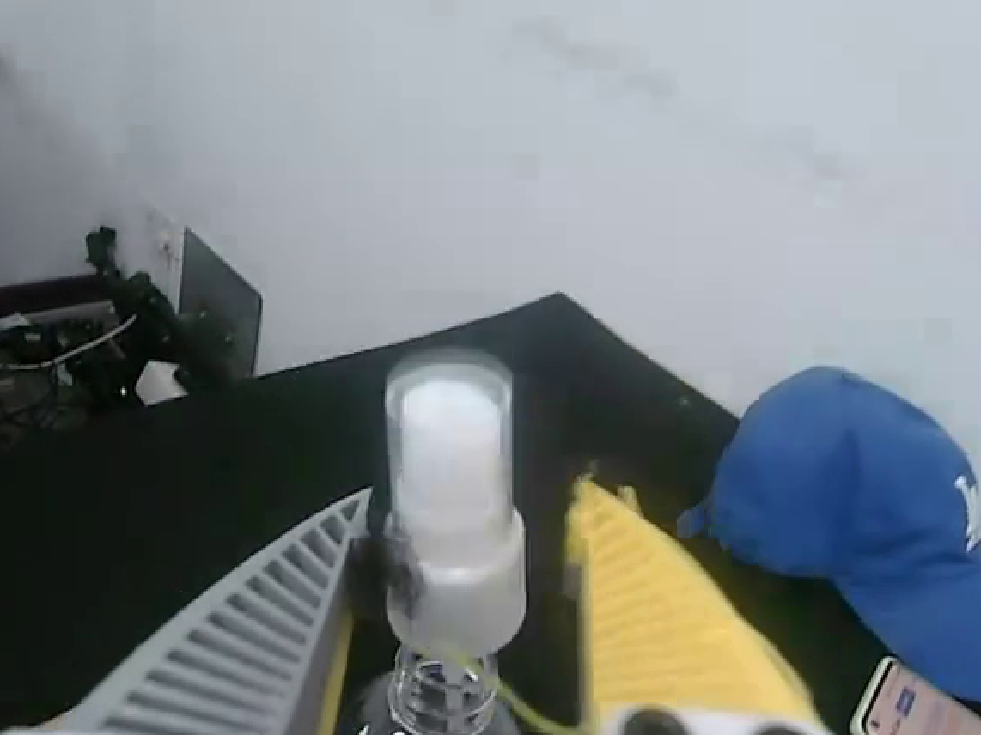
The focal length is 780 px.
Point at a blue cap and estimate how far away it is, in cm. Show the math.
Pixel: (840, 485)
Edge pixels: (854, 609), (953, 442)
Span in the image = sqrt((953 - 854)^2 + (609 - 442)^2) = 194 px
True span ≈ 14.3 cm
Distance from the camera = focal length * true span / span in the image = 780 * 14.3 / 194 = 57.5 cm
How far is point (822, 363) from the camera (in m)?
0.688
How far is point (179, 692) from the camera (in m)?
0.082
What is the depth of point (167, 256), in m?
1.443
